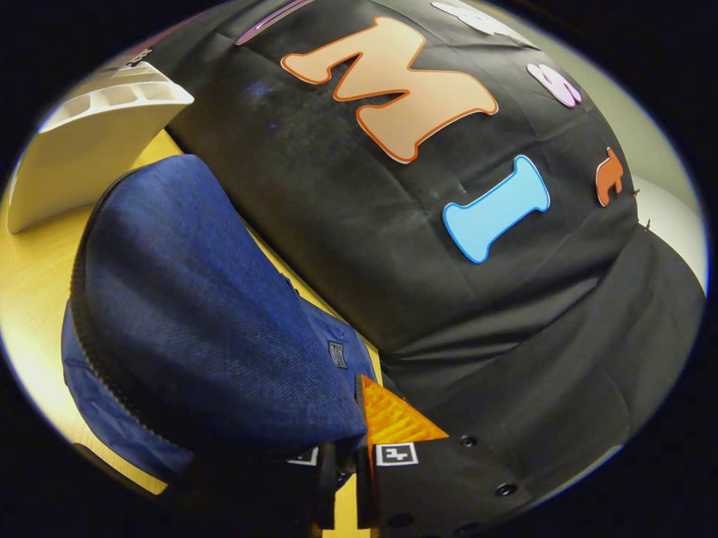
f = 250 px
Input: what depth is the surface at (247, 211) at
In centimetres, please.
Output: I'd say 45.5 centimetres.
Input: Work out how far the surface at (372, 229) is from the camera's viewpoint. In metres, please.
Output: Somewhere near 0.468 metres.
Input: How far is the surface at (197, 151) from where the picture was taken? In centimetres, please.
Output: It's about 38.8 centimetres away.
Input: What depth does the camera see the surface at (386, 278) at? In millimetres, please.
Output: 515 millimetres.
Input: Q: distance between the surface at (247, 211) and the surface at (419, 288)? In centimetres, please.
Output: The distance is about 42.1 centimetres.
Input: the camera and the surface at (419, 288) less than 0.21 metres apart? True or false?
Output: False
